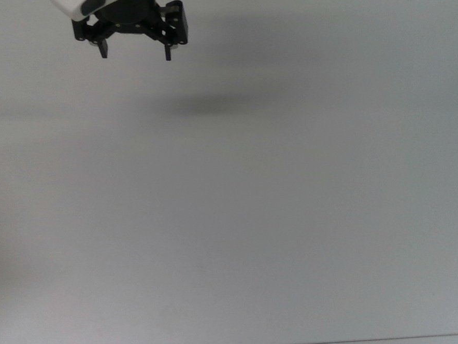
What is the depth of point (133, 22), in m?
0.56
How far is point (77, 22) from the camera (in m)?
0.60
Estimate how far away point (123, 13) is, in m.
0.54
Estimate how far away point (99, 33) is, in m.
0.61
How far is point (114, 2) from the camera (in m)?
0.53
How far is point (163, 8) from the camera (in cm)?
59.2
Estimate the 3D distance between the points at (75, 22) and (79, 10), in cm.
12.6
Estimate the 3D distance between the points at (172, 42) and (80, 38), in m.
0.12
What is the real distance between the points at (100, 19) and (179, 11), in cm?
10.2
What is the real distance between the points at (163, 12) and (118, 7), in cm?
7.3
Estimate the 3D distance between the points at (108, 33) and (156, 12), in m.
0.07
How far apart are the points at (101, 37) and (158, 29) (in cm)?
7.7
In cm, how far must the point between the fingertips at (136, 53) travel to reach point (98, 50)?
5.4
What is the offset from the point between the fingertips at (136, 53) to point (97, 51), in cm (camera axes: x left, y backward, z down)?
5.3, 1.7, 0.1
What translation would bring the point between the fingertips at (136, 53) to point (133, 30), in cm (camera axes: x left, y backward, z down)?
-0.9, 6.8, -1.4
